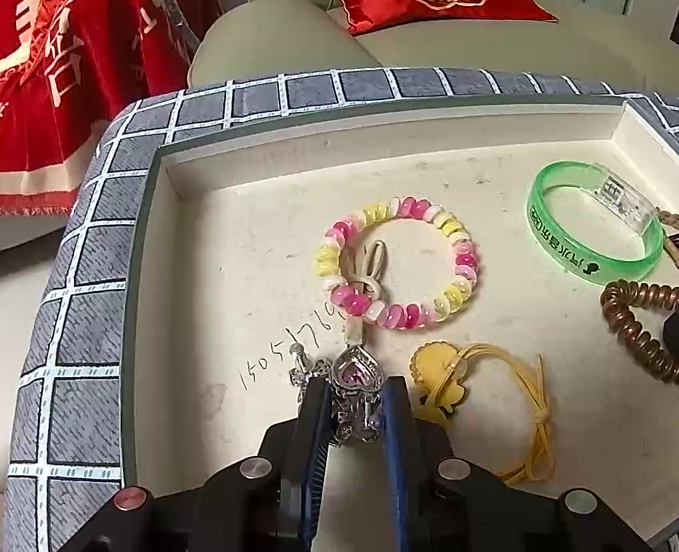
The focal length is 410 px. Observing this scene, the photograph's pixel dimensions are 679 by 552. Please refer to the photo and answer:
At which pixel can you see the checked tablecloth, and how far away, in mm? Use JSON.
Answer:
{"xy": [87, 295], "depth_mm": 170}

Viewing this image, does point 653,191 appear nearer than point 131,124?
Yes

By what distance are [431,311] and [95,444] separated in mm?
142

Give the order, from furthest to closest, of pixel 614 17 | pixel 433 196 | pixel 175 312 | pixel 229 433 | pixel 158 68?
pixel 614 17 → pixel 158 68 → pixel 433 196 → pixel 175 312 → pixel 229 433

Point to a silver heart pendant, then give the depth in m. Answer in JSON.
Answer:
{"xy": [352, 396], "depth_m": 0.131}

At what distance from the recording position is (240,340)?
0.505ft

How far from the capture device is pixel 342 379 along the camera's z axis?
0.14 metres

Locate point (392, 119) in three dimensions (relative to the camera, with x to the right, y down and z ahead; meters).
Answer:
(0.027, -0.080, 0.200)

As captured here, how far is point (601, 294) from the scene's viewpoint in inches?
5.78

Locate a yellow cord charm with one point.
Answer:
(487,396)

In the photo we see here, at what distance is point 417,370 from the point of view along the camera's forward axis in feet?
0.45

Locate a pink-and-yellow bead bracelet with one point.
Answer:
(397, 262)

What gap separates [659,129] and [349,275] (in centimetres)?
21.9

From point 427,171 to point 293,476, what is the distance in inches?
6.75

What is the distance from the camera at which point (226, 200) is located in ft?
0.66

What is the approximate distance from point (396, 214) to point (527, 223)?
6.5 cm

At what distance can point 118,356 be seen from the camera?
15.6 cm

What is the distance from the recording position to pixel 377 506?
0.12 m

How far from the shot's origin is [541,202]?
6.84 inches

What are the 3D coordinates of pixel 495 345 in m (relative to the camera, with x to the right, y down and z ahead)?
(0.059, 0.026, 0.145)

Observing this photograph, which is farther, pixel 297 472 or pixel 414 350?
pixel 414 350
